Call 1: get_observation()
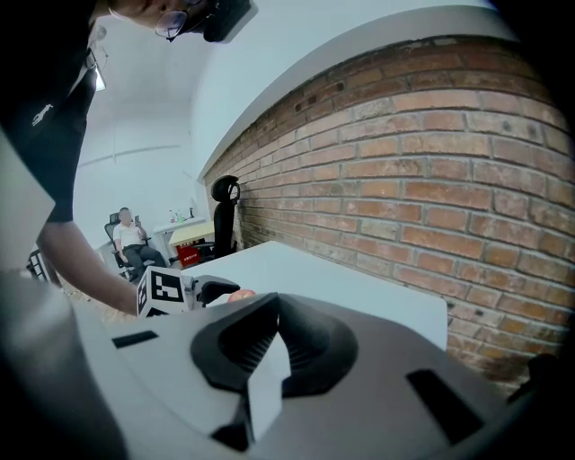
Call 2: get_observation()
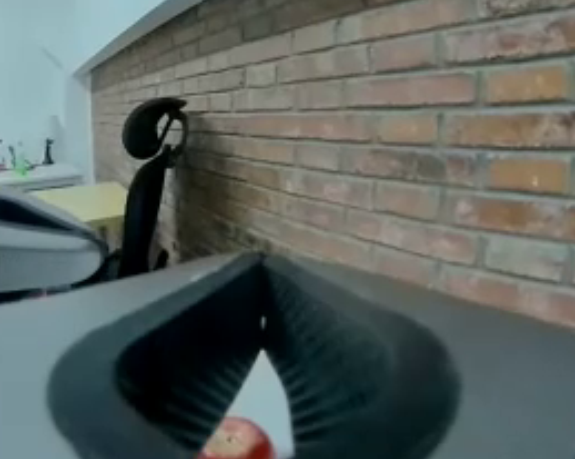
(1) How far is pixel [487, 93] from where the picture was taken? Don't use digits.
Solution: three hundred seventy-seven millimetres
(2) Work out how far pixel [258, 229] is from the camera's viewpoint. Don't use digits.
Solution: eight hundred twenty millimetres
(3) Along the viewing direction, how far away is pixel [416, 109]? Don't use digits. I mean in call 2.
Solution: four hundred fifty-nine millimetres
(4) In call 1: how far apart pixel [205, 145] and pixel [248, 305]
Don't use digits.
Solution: one thousand five hundred nine millimetres
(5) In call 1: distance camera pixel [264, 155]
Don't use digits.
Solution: six hundred sixty-three millimetres
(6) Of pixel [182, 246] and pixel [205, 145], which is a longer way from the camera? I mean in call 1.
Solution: pixel [182, 246]
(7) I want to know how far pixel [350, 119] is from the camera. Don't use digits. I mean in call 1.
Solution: three hundred fifteen millimetres
